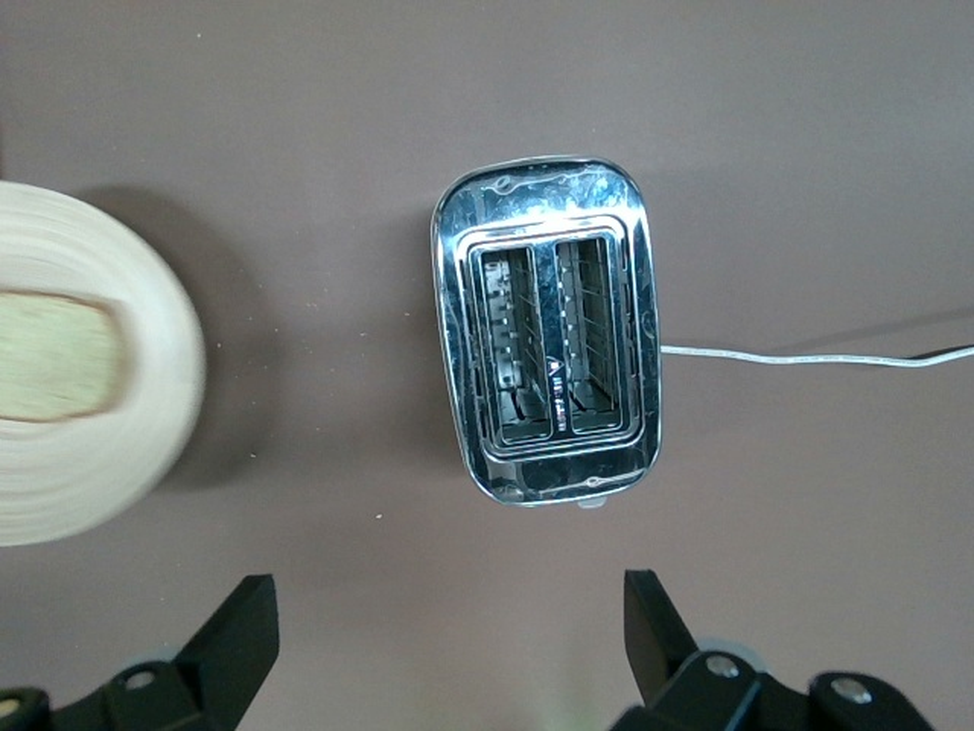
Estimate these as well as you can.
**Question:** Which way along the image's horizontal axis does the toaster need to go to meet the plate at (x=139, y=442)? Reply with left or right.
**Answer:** Left

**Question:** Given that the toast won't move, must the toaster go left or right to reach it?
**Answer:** Left

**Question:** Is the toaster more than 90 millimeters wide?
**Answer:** Yes

